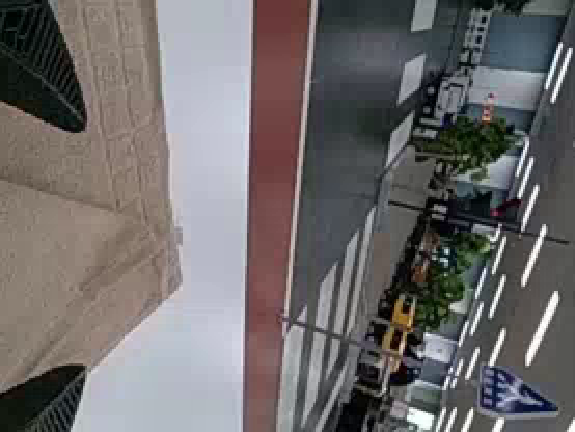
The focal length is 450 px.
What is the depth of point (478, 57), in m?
13.198
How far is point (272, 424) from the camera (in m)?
4.528
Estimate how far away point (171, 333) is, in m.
0.516
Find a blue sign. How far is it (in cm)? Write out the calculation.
Pixel: (509, 399)
Edges: (480, 390), (544, 396)
Apparent size = sqrt((544 - 480)**2 + (396 - 390)**2) = 64 px
Actual size ~ 42.9 cm
Distance from the camera = focal length * actual size / apparent size = 450 * 42.9 / 64 = 301.6 cm
